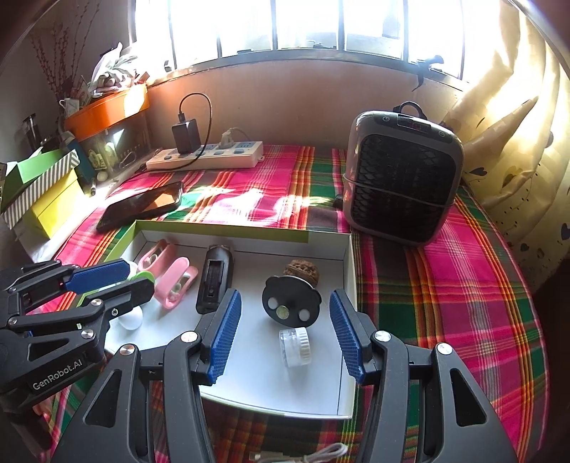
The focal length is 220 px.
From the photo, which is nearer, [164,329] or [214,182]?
[164,329]

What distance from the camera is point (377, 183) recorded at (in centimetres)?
18.8

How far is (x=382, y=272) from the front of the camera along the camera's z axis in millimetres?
198

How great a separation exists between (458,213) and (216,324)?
0.37m

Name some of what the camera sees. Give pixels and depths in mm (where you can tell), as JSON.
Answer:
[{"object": "black phone", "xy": [142, 206], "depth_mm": 285}, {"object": "walnut", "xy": [303, 272], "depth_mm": 172}, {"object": "grey heater", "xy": [402, 177], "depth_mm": 172}, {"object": "black round disc", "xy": [290, 306], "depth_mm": 157}, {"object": "clear small jar", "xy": [295, 347]}, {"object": "charger", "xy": [186, 136], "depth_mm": 365}]

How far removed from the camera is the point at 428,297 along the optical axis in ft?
0.56

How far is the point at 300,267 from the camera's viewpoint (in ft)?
0.58

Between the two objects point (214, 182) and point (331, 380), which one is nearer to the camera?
point (331, 380)

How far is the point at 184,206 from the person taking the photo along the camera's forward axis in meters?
0.29

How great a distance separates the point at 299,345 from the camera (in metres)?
0.13

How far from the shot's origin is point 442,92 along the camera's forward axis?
11.27 inches

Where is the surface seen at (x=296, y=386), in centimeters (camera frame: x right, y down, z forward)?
(0.9, 10.4, 12.9)

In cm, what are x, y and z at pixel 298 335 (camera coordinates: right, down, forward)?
(0.9, 6.3, 13.3)

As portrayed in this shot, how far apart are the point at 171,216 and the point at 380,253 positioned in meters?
0.27

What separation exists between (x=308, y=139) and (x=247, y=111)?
158mm

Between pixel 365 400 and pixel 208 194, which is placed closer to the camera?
pixel 365 400

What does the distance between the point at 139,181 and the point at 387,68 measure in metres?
0.56

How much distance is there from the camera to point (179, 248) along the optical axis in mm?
229
